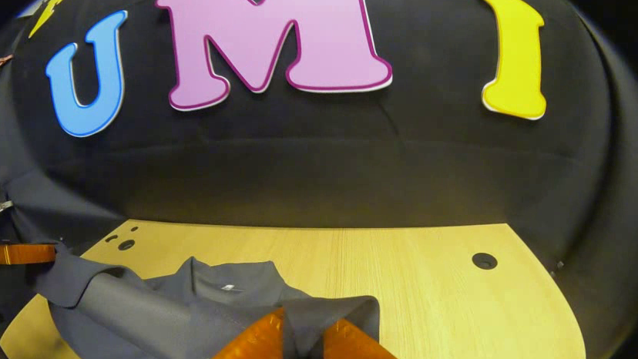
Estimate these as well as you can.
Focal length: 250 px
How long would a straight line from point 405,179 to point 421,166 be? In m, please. 0.04 m
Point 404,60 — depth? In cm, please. 31 cm
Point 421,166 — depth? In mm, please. 408 mm
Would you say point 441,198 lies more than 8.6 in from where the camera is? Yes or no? Yes
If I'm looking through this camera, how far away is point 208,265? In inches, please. 16 in
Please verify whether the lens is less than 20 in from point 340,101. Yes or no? Yes
